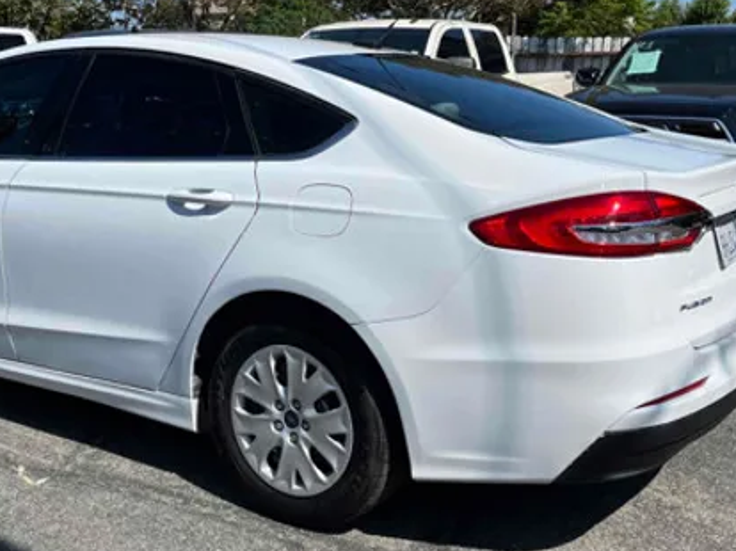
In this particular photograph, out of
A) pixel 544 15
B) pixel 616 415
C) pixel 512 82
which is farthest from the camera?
pixel 544 15

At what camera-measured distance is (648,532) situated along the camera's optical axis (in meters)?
3.83

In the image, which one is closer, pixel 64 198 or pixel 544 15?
pixel 64 198

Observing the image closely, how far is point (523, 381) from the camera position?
3.25 meters

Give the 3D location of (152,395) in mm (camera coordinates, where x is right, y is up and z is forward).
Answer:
(-801, -445, 4015)

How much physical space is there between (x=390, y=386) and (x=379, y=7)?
724 inches

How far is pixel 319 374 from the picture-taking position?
357cm

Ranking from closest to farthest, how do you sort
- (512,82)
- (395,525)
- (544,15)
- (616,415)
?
(616,415), (395,525), (512,82), (544,15)

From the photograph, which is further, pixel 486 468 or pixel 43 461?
pixel 43 461

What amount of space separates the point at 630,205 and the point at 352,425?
1.11 metres

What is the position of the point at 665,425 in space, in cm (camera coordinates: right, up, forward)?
(88, -44, 329)

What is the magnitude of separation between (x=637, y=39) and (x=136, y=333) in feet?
22.7

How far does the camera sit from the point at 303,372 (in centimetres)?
360

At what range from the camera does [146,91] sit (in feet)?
13.6

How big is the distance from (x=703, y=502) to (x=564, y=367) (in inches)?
48.0

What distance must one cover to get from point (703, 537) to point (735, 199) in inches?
45.3

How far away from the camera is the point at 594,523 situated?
3890mm

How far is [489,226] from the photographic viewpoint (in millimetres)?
3245

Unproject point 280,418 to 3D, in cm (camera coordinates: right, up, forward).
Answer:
(-30, -49, 370)

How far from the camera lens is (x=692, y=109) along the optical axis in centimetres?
770

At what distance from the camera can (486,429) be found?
10.9 feet

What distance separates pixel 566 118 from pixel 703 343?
1.18 m

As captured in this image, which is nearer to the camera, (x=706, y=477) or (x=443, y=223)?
(x=443, y=223)
